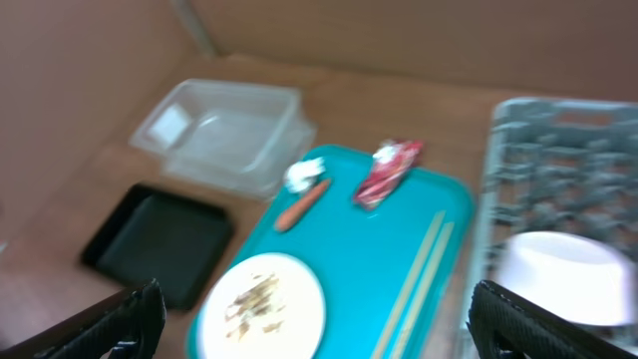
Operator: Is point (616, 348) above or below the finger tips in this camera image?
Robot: below
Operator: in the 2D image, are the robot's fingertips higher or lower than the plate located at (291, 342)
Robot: higher
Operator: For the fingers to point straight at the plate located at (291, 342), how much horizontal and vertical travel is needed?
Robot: left by 0.035m; down by 0.310m
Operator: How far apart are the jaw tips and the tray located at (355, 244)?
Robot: around 0.411m
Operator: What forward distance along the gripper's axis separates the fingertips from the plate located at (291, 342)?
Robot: around 0.230m
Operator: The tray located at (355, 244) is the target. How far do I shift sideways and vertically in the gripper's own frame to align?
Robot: right by 0.058m; down by 0.228m
